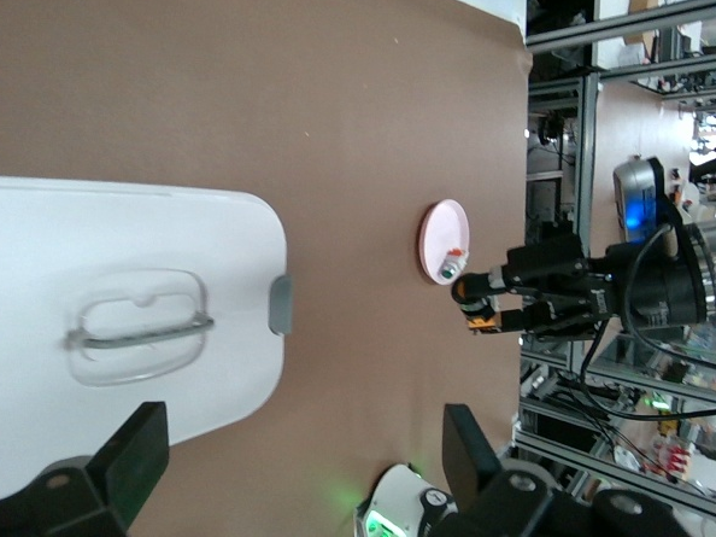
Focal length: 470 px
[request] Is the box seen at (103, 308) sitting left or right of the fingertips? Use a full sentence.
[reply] Relative to my fingers, the box seen at (103, 308) is on my left.
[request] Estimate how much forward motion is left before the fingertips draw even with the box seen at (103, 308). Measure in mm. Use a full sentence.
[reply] To be level with the box seen at (103, 308), the gripper must still advance 209 mm.
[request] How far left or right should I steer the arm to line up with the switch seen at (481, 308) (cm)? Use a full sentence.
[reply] For the fingers to line up with the switch seen at (481, 308), the hand should shift 16.1 cm to the right.
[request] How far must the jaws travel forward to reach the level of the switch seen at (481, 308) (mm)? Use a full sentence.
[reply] Along the gripper's pointing direction, the switch seen at (481, 308) lies ahead of the fingertips by 313 mm.
